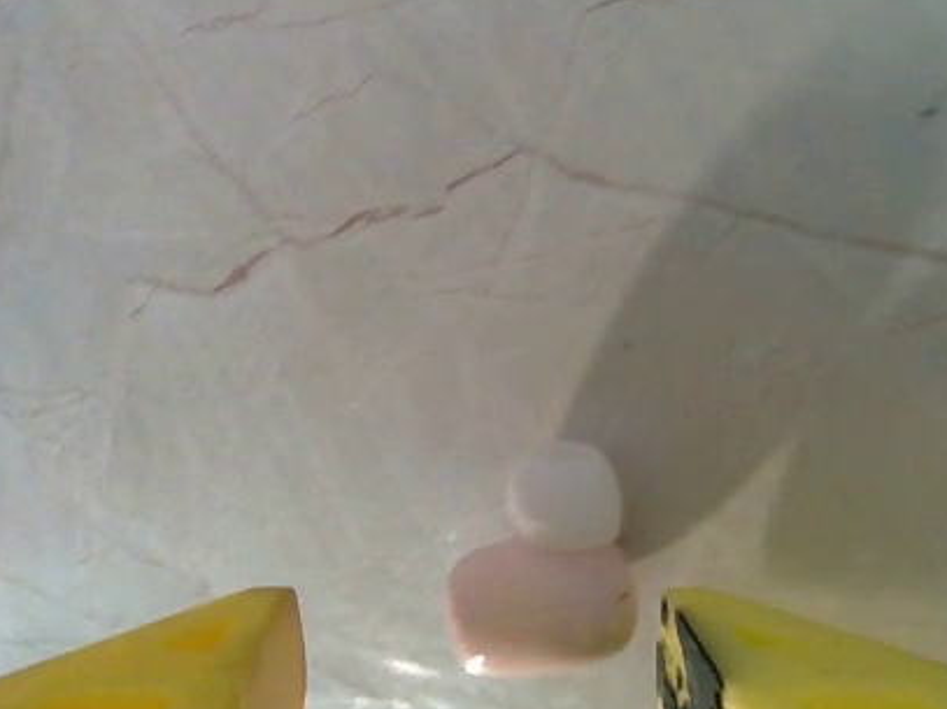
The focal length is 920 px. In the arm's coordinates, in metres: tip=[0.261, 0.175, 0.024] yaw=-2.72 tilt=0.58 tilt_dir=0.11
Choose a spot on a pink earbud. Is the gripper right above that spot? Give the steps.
Pink earbud: at (543, 589)
Going straight down, the gripper lands at: (489, 624)
Offset right in the image ≈ 0.005 m
Offset up in the image ≈ 0.003 m
Image right, in the arm's axes = (cos(yaw), sin(yaw)) = (cos(-2.72), sin(-2.72)) = (-0.912, -0.409)
Image up, in the arm's axes = (-sin(yaw), cos(yaw)) = (0.409, -0.912)
Move = offset right × image right + offset up × image up = 0.005 × (-0.912, -0.409) + 0.003 × (0.409, -0.912) = (-0.003, -0.005) m
New position = tip + move = (0.261, 0.175) + (-0.003, -0.005) = (0.258, 0.170) m
Length of the move = √((-0.003)² + (-0.005)²) = 0.006 m
Lined up (within 0.02 m)? 0.006 < 0.02, so yes
